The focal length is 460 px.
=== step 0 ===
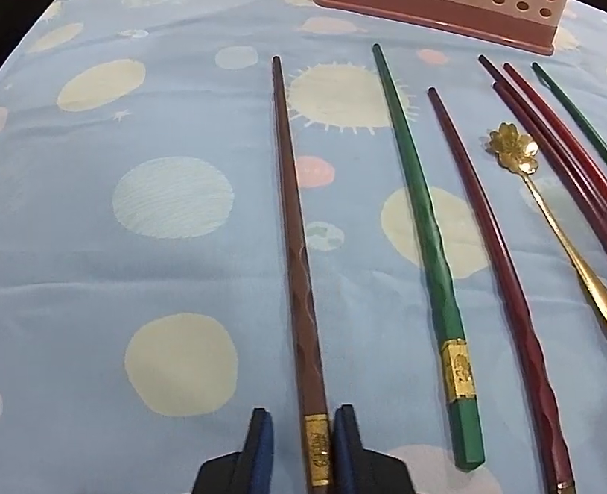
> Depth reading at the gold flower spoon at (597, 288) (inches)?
Roughly 6.1 inches.
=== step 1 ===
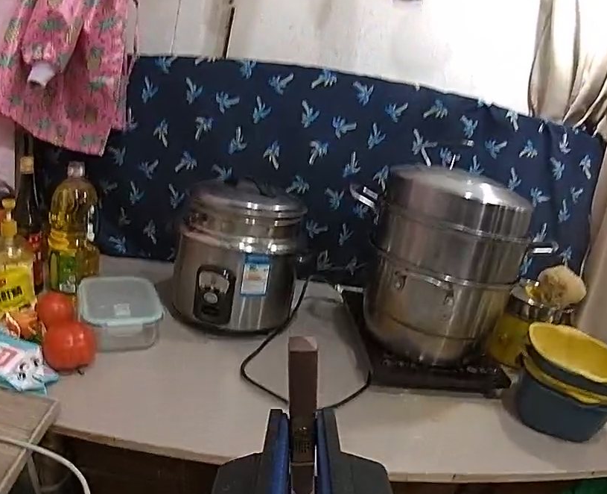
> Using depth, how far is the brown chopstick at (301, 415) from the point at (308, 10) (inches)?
Around 44.9 inches.
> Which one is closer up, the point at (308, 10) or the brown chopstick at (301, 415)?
The nearer one is the brown chopstick at (301, 415).
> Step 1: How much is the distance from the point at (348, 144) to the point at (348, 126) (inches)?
Close to 1.6 inches.
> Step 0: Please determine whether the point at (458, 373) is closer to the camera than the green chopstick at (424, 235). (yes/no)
Yes
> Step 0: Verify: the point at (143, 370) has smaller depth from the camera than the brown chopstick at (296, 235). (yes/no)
Yes
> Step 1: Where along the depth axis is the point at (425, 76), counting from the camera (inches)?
I'd estimate 43.7 inches.
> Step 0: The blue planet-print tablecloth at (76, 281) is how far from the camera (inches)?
5.9 inches or so.
